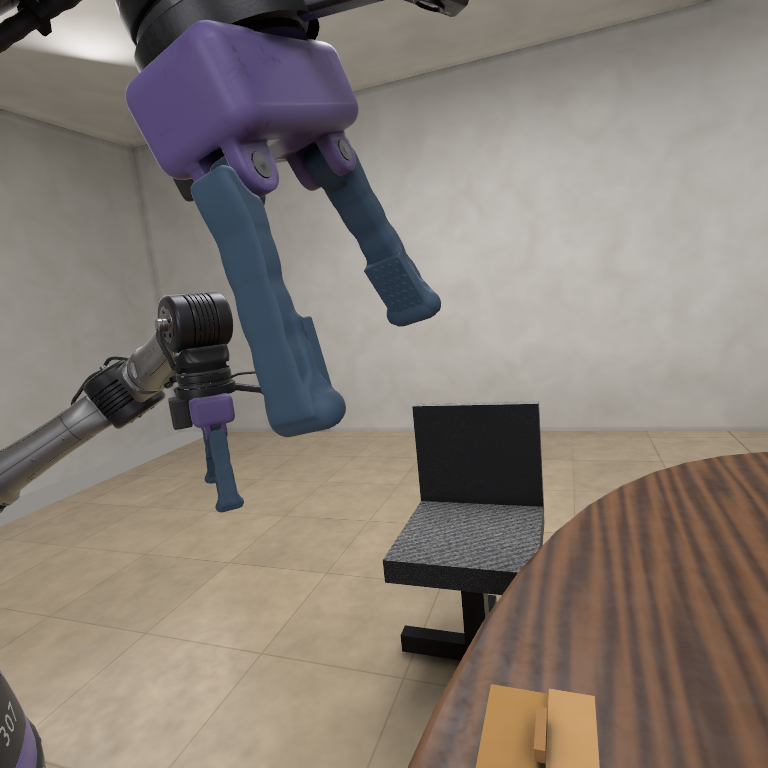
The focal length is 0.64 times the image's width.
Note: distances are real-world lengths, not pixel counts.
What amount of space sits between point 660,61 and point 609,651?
447.3 cm

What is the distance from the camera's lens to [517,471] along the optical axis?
1.914 m

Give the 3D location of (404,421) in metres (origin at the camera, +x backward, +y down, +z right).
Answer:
(-5.075, 0.377, 0.206)

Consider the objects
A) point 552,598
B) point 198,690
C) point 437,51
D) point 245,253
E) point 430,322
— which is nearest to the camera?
point 245,253

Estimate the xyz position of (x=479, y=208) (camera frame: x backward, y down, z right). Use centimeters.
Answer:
(-444.4, -154.4, 84.0)

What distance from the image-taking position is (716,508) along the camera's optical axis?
4.261 feet

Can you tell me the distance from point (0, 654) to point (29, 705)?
1.543 feet

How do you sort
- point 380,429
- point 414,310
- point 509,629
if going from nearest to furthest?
point 414,310 < point 509,629 < point 380,429

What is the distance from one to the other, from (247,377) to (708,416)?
4441 mm

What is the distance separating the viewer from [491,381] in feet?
15.438

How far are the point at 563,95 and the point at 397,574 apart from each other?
4.063 metres

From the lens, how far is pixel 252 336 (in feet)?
0.586

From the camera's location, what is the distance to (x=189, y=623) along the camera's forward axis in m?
2.276

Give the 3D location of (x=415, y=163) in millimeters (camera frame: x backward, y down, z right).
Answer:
(-4551, -1987, 284)

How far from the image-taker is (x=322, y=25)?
136.25 inches

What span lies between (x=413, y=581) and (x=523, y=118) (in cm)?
397.5

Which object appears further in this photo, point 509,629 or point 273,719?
point 273,719

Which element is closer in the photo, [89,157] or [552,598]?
[552,598]

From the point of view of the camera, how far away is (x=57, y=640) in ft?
7.377

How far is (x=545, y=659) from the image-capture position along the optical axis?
0.841 meters

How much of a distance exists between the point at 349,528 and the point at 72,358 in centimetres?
341.5

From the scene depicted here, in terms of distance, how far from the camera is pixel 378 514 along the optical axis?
10.554 ft
